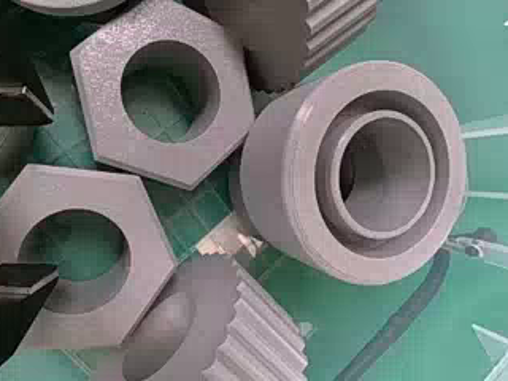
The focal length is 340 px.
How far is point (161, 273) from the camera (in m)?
0.197
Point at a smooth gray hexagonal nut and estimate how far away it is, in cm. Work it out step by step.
Pixel: (169, 51)
Edge pixels: (84, 115), (246, 77)
Span in the image = √((246 − 84)² + (115 − 77)²) = 166 px
Actual span ≈ 9.4 cm
Distance from the camera = focal length × actual span / span in the image = 340 × 9.4 / 166 = 19.3 cm
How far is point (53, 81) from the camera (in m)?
0.215
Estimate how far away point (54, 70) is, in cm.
21.5
